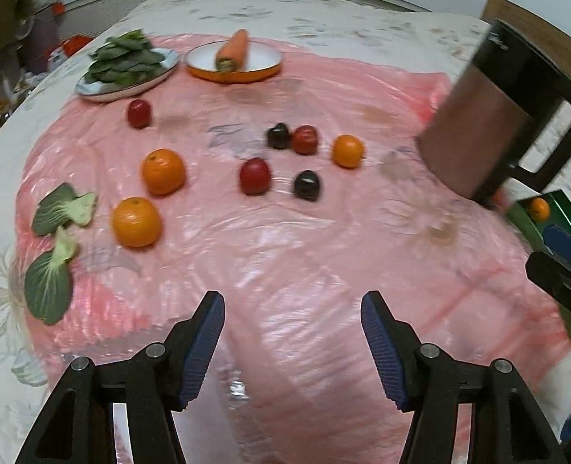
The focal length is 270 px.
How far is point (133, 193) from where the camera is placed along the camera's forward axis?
22.9 cm

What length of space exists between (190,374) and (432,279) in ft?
0.713

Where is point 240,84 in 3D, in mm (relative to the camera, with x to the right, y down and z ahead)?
(-69, -226, 371)

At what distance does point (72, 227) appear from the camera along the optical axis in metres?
0.198

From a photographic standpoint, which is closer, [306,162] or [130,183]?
[130,183]

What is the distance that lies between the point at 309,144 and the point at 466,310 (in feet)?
0.757

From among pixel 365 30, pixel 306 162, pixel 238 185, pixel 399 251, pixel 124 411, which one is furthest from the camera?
pixel 365 30

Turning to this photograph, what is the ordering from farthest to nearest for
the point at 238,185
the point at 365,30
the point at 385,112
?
1. the point at 365,30
2. the point at 385,112
3. the point at 238,185

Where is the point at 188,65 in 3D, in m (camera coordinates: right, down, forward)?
(-0.159, -0.269, 0.364)

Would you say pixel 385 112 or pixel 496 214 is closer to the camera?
pixel 496 214

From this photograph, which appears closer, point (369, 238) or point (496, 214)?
point (369, 238)

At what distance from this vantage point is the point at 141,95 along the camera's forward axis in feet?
1.066

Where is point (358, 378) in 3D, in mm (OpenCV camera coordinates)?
(50, 101, 164)

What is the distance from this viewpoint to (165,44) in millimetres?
421

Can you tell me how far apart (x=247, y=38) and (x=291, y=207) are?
0.386 metres

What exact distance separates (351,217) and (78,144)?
32.4 cm

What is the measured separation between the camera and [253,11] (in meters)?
0.666

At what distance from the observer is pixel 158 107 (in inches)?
12.07

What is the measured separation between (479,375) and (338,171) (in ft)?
0.807

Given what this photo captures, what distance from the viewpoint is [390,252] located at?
0.229 m

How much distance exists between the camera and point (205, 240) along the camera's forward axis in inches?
8.56

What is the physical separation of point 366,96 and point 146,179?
349 mm

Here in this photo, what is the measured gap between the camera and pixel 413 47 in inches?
26.58
